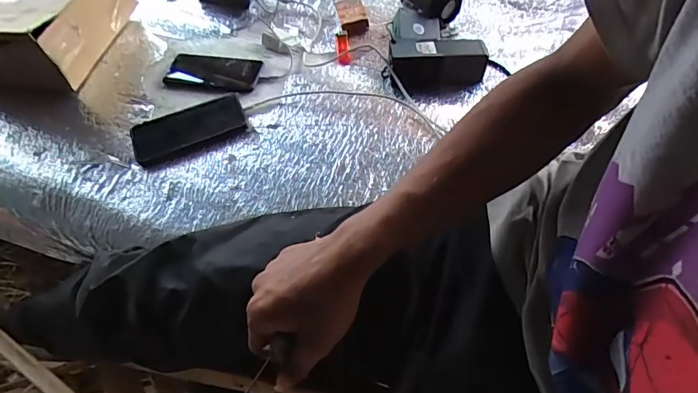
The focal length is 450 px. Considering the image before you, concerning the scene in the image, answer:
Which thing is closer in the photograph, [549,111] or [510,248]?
[549,111]

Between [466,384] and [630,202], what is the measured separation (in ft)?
0.729

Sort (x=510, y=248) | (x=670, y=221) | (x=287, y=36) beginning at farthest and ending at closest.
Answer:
(x=287, y=36) > (x=510, y=248) > (x=670, y=221)

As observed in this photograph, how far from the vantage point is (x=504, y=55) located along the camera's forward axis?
762 mm

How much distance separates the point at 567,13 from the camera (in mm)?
778

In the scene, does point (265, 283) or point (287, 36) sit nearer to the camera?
point (265, 283)

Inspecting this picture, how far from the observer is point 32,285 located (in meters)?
1.128

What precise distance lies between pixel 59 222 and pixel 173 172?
0.166 metres

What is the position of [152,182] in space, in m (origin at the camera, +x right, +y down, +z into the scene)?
(-0.279, -0.020, 0.641)

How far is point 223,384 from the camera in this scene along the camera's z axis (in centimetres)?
63.6

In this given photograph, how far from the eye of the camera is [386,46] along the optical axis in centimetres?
78.0

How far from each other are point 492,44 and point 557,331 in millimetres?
618

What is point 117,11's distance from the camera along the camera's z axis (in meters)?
0.832

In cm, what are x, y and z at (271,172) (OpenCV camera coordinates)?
(-10.8, -3.4, 63.6)

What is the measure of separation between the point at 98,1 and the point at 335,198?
57.2cm

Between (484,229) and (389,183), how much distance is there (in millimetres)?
258

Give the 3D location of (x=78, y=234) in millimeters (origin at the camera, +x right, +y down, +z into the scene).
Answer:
(-373, 53, 624)

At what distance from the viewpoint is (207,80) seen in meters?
0.739

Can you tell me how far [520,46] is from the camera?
757 millimetres

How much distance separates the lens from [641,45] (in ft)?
0.848

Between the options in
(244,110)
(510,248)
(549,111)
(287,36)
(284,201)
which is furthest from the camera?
(287,36)

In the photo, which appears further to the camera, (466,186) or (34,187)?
(34,187)

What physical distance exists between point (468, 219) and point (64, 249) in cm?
57.2
